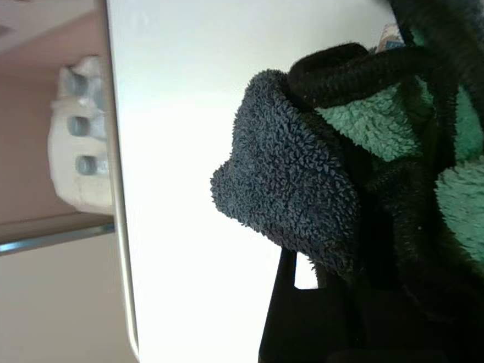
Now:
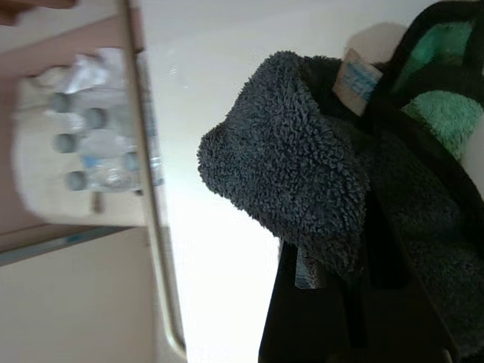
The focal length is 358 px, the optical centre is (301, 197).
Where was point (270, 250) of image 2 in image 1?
[231, 227]
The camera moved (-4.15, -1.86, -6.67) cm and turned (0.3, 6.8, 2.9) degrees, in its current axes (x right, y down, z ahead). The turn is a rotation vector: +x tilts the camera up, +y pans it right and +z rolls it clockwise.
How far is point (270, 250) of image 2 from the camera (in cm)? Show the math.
Same point in image 1: (231, 227)
Lens distortion: small
With the camera's turn undone = (231, 227) rotated by (-0.3, -6.8, -2.9) degrees = (187, 235)
Parallax in x = 187 - 270 = -83 px
Pixels from centre = 187 - 301 = -114 px
Depth = (focal length × move right - pixels from centre × move ahead) / parallax = (358 × (-4.15) - (-114) × (-6.67)) / (-83) = (-1485.7 - 760.38) / (-83) = -2246.08 / (-83) = 27.1 cm
